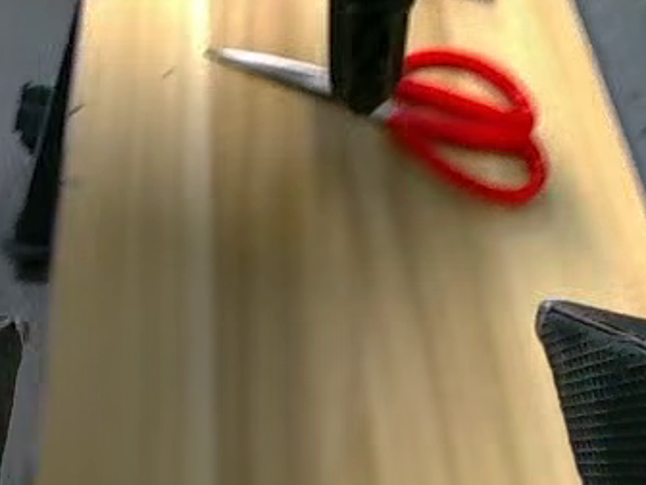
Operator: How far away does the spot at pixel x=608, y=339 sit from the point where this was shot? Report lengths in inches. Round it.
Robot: 4in
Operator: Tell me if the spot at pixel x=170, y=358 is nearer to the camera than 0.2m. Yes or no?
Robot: No
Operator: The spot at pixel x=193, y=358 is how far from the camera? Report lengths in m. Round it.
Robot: 0.25m
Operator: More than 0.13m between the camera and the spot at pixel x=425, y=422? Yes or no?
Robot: Yes
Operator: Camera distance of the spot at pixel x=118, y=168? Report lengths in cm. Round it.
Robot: 27cm
